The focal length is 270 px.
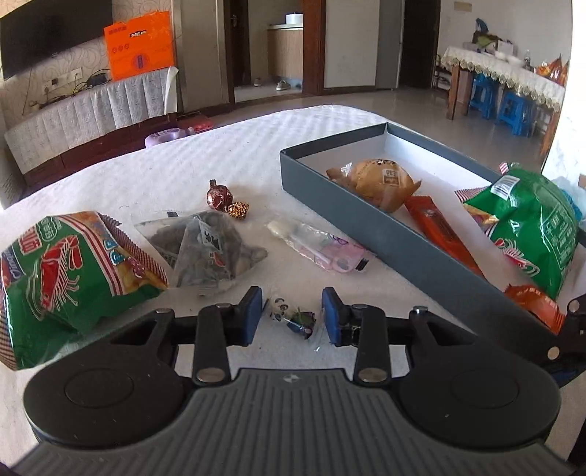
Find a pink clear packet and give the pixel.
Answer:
(321, 245)

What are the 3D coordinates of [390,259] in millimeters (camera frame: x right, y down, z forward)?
(71, 22, 191)

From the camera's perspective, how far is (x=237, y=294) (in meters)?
0.178

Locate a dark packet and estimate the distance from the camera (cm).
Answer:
(205,245), 17.3 cm

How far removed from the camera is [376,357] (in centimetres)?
7.0

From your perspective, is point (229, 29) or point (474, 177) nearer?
point (474, 177)

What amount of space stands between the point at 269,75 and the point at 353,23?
4.694 ft

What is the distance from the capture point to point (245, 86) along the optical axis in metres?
3.063

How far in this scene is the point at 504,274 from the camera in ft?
0.583

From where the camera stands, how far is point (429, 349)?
6.9 cm

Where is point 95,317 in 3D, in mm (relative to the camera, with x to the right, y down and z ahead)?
(-118, 53, 125)

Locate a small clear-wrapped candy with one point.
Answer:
[296,317]

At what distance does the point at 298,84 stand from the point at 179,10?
1778 mm

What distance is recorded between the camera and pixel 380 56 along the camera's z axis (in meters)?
2.682

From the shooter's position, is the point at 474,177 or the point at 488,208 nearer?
the point at 488,208

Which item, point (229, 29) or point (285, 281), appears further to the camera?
point (229, 29)

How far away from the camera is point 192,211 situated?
0.833ft

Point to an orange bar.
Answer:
(440, 231)

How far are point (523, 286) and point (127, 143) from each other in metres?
1.924

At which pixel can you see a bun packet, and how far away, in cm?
[380,181], 21.5 cm

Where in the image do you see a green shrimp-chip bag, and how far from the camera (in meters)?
[65, 277], 0.110 meters

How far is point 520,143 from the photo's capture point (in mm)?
2031

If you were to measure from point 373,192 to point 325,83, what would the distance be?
2.766 meters
